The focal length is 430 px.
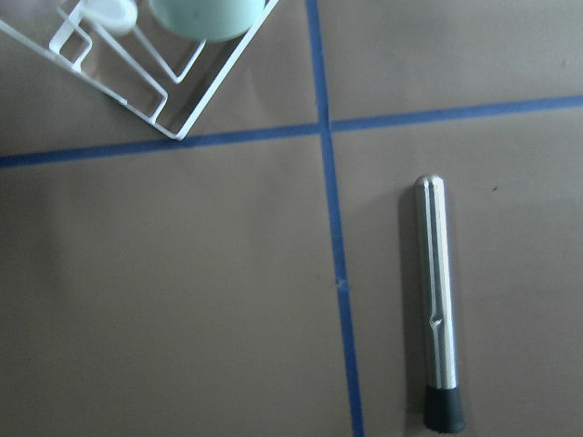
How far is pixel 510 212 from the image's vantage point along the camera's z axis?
0.364 m

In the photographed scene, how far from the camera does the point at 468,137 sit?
36.4cm

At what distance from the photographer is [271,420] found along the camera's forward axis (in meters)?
0.368

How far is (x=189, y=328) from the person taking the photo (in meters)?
0.368

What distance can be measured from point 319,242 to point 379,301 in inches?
2.79

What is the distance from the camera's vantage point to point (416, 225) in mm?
364

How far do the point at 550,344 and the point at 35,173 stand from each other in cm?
46.3

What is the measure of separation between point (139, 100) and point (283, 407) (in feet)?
0.945

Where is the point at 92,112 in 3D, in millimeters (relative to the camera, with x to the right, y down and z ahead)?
(-169, -90, 367)

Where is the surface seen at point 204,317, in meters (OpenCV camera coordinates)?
(-0.074, 0.085, 0.368)

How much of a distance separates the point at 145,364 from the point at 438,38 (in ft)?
1.219

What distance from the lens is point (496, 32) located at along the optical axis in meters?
0.362

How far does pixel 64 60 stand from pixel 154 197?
137 millimetres

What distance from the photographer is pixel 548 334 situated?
0.365m

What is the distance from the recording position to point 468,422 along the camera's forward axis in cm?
36.7

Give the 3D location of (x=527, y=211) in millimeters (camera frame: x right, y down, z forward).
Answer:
(199, -6, 364)

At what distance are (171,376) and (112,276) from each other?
9.9 centimetres

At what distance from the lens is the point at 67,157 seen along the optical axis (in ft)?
1.206
